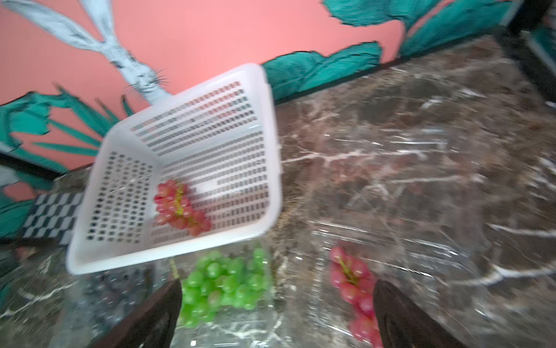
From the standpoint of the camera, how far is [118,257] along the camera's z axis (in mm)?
258

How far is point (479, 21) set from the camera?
327mm

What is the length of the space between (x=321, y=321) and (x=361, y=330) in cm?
5.9

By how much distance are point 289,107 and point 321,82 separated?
0.306 ft

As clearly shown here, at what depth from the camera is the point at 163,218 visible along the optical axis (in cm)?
35.2

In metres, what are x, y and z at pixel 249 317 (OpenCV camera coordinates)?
(-0.037, 0.183, 0.277)

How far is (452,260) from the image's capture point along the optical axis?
0.227 meters

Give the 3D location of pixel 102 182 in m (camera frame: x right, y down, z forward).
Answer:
(-0.314, 0.006, 0.354)

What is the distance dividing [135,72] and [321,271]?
47.0 cm

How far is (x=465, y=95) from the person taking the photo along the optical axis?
0.951 feet

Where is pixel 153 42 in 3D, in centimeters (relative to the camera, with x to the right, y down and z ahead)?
(-21.0, -22.0, 33.6)

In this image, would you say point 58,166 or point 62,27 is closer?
point 62,27

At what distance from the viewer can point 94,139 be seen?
515 millimetres

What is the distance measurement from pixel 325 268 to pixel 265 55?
355 mm

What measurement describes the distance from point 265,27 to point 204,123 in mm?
193

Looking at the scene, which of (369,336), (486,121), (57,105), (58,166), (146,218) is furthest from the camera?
(58,166)

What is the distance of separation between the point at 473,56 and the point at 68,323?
0.849 m

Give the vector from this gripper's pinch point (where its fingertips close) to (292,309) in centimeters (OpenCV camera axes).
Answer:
(2.2, 11.3, 16.8)

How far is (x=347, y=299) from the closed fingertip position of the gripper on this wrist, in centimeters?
16.4

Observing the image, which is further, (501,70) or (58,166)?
(58,166)

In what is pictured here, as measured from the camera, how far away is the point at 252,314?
0.911ft

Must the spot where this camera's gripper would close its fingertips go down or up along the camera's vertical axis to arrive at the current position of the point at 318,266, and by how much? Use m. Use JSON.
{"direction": "down", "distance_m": 0.064}

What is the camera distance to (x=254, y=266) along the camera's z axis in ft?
0.923

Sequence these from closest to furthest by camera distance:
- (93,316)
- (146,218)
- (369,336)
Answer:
(369,336)
(93,316)
(146,218)

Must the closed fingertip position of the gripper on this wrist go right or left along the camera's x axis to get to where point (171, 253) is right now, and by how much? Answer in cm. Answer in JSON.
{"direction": "left", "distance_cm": 12.5}

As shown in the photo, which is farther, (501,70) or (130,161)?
(130,161)

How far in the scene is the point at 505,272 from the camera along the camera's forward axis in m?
0.209
